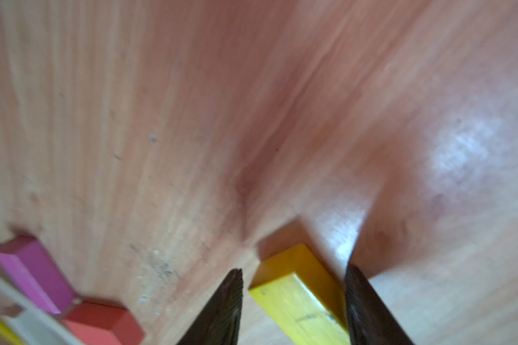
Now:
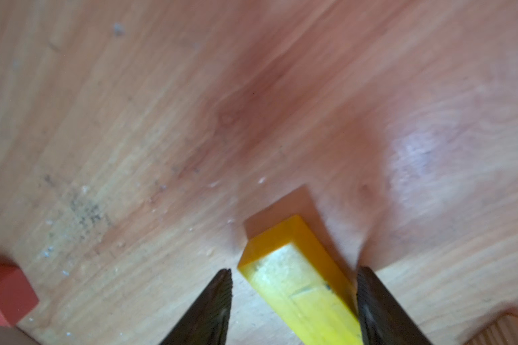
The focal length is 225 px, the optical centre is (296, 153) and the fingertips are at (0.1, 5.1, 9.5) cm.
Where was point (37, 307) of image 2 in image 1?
[145, 339]
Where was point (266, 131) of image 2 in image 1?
[276, 195]
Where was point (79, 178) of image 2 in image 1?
[151, 244]
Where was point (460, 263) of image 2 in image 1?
[514, 304]
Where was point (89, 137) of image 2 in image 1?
[151, 215]
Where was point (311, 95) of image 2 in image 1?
[307, 161]
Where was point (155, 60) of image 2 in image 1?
[181, 154]
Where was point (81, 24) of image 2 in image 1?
[130, 139]
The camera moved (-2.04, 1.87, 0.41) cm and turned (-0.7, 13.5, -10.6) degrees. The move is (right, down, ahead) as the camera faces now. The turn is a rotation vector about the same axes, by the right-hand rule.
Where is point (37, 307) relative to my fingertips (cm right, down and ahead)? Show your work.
In image 1: (145, 339)
Lens distortion: small, but non-square pixels can throw off triangulation
Estimated depth: about 14.9 cm
Right of the camera: about -17.1 cm
Down from the camera: about 9.6 cm
From the fingertips = (right, down, depth) - fingertips = (-17.1, 9.6, 14.9) - (0.1, 5.1, 9.5) = (-17.2, 4.5, 5.4) cm
Would closing now pinch that exact spot? no
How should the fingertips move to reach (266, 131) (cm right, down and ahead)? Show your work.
In image 1: (276, 195)
Lens distortion: small, but non-square pixels can throw off triangulation
Estimated depth: about 8.2 cm
Right of the camera = (x - centre x) * depth / focal length = (266 - 296) * 8.2 / 225 = -1.1 cm
Down from the camera = (y - centre y) * depth / focal length = (131 - 153) * 8.2 / 225 = -0.8 cm
From the fingertips = (right, down, depth) - fingertips = (-1.1, -0.8, 8.2) - (0.1, 5.1, 9.5) = (-1.2, -5.9, -1.3) cm
Would closing now pinch that exact spot? no
